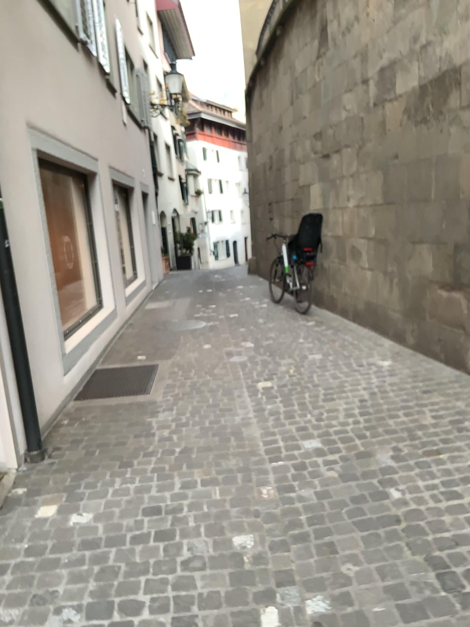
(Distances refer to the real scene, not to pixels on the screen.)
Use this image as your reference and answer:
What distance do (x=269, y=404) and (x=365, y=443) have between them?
0.98m

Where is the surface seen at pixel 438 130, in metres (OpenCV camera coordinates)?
(1.64, -1.47, 4.27)

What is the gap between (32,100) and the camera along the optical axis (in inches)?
168

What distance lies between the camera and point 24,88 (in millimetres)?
4047

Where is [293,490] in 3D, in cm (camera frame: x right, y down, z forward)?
(30, 94, 278)

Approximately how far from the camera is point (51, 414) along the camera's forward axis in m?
3.89

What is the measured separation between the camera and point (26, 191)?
12.4ft

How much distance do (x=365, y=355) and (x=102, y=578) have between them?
3276 mm

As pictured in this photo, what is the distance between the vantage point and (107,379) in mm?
4914

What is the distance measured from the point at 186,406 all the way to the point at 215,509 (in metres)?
1.50

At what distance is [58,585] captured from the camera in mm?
2178

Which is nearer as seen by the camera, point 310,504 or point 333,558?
point 333,558

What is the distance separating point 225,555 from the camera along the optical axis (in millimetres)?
2307

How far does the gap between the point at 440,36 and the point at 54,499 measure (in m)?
4.32

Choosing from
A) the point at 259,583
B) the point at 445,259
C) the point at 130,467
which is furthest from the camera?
the point at 445,259

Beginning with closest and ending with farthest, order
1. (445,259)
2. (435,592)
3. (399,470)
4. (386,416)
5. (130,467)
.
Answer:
(435,592)
(399,470)
(130,467)
(386,416)
(445,259)

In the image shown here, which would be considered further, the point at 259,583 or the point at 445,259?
the point at 445,259

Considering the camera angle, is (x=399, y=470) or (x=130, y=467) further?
(x=130, y=467)

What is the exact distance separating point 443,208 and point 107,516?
3.43 metres

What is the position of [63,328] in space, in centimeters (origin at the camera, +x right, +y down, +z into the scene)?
(-151, 14, 461)

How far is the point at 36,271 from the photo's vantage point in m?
3.85

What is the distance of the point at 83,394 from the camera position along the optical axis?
15.0ft

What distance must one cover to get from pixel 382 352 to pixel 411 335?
1.05 ft
